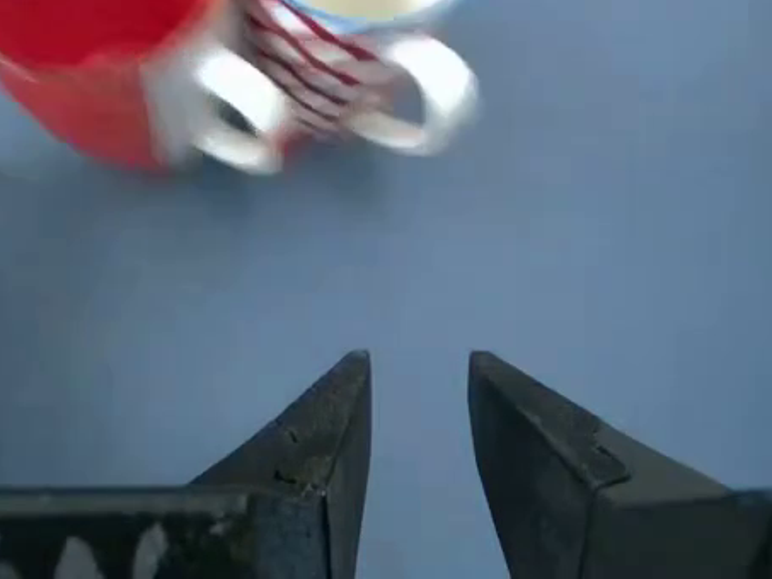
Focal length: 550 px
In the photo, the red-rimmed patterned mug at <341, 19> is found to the left of the gripper.
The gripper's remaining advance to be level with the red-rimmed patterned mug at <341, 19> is 94 millimetres.
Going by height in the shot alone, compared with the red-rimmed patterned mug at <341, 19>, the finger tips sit lower.
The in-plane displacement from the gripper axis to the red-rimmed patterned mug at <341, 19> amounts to 20 millimetres to the left and 73 millimetres up.
